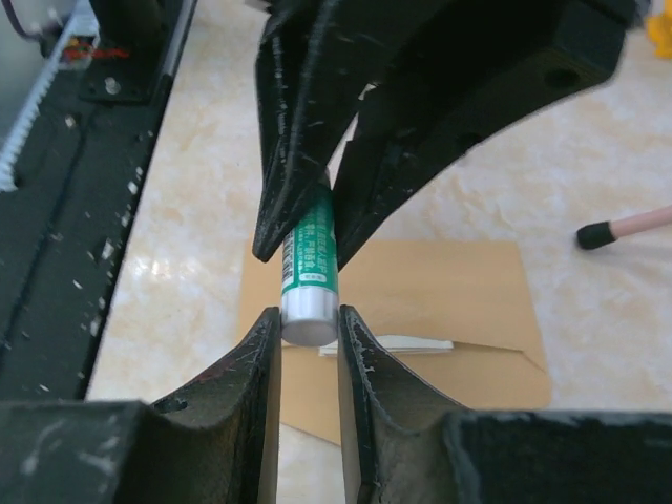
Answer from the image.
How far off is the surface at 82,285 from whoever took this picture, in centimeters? About 33.9 cm.
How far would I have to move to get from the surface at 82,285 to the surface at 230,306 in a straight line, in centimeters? About 11.5 cm.
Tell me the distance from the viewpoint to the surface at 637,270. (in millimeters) About 366 mm.
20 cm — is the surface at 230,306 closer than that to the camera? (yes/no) No.
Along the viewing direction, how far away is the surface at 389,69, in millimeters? About 159 mm.
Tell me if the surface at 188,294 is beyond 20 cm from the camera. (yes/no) Yes.
